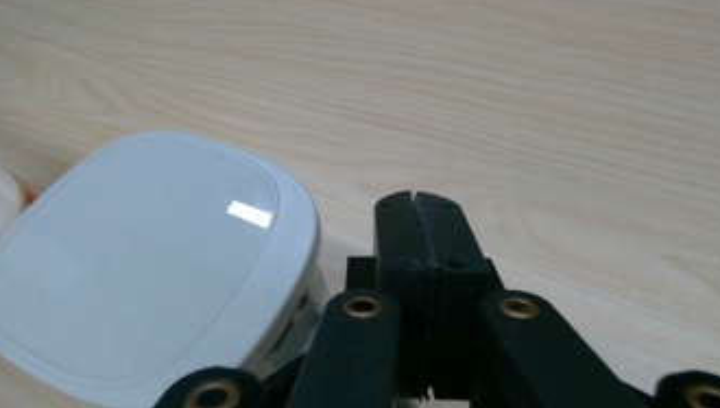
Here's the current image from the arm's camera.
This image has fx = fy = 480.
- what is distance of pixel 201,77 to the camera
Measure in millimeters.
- 361 mm
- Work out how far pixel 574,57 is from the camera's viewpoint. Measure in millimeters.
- 321 mm
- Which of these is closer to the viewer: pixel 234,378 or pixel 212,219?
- Pixel 234,378
